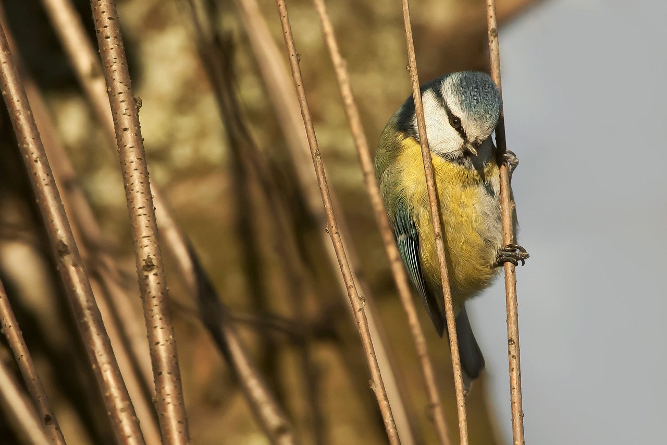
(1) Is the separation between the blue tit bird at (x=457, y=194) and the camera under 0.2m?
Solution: no
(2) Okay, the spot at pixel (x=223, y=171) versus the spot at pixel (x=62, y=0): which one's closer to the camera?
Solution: The closer one is the spot at pixel (x=62, y=0).
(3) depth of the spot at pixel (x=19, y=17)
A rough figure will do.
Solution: Somewhere near 0.33m.
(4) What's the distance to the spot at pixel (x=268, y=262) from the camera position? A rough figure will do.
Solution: Around 0.36m.
